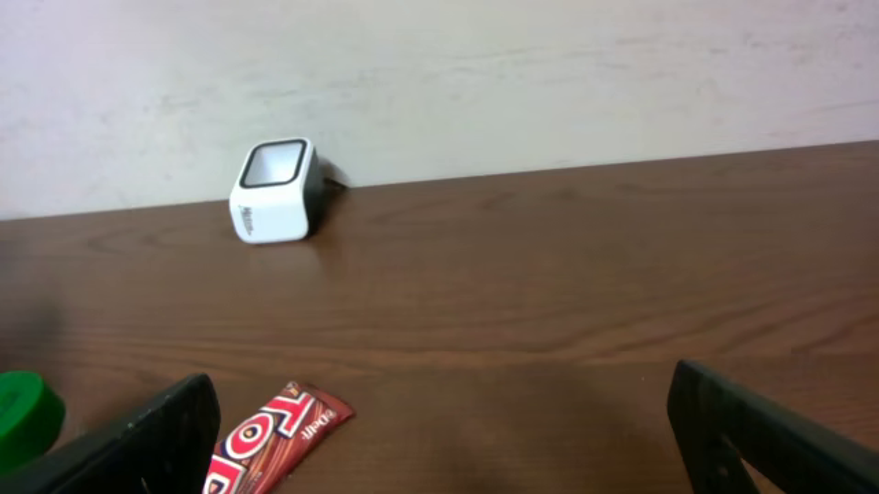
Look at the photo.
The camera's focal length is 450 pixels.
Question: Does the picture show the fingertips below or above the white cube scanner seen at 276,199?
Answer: Below.

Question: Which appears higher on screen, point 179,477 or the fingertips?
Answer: The fingertips.

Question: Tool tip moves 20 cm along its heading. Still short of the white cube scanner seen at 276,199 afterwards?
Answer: Yes.

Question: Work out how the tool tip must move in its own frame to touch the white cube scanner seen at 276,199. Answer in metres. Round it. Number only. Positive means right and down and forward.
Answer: -0.17, 0.08, 0.38

